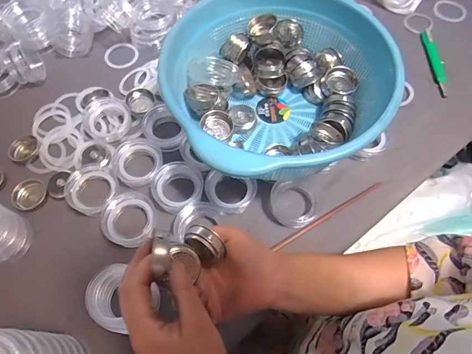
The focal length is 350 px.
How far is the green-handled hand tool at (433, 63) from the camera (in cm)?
61.3
